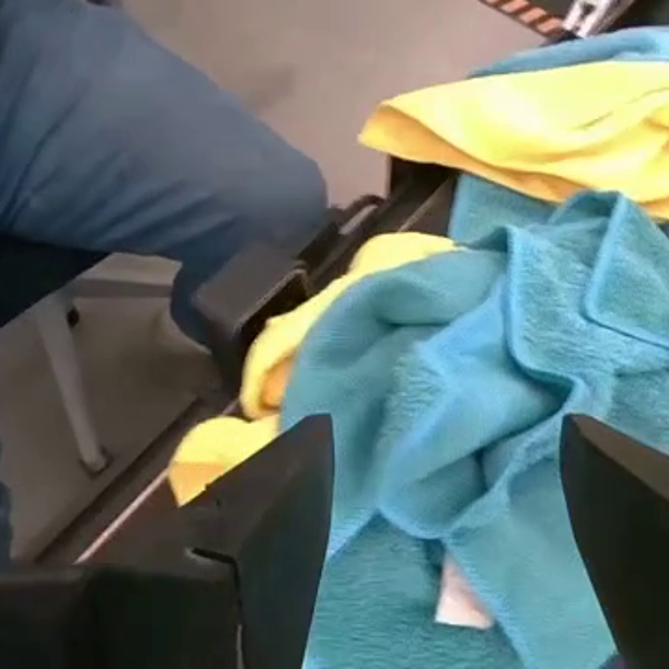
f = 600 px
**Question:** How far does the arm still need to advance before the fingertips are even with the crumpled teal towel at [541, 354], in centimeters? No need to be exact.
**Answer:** 11

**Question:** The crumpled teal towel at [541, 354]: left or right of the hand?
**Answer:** right

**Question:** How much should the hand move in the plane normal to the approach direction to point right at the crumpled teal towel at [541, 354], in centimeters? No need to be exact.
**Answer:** 4 right, 3 down

